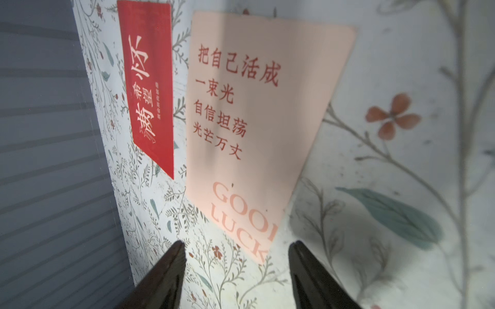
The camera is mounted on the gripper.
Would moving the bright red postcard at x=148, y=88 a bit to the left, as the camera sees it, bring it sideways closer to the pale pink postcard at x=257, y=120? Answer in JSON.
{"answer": "no"}
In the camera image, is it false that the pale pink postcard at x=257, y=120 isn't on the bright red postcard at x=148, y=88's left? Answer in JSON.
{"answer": "no"}
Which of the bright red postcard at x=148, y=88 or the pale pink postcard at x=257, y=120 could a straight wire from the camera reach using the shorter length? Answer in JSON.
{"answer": "the pale pink postcard"}
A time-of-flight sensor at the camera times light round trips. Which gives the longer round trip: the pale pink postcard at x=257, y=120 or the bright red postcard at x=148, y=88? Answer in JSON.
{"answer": "the bright red postcard"}
